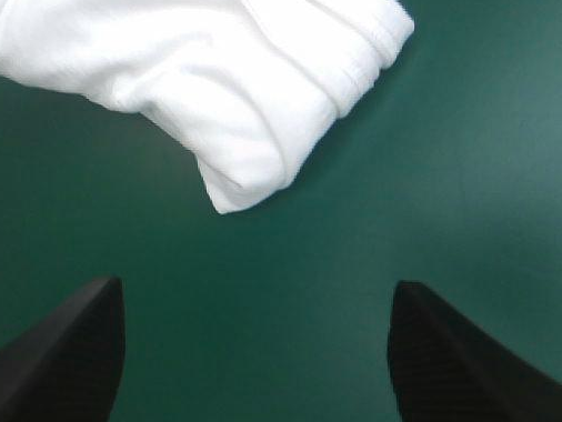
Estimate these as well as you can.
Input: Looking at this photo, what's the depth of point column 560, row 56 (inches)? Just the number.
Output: 8.9
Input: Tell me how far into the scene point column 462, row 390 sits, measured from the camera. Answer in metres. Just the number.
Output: 0.090
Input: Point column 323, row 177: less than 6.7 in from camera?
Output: No.
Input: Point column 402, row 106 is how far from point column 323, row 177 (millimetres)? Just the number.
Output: 49
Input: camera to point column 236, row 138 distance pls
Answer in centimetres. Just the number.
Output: 24.8
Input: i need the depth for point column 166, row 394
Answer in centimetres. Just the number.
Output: 29.5
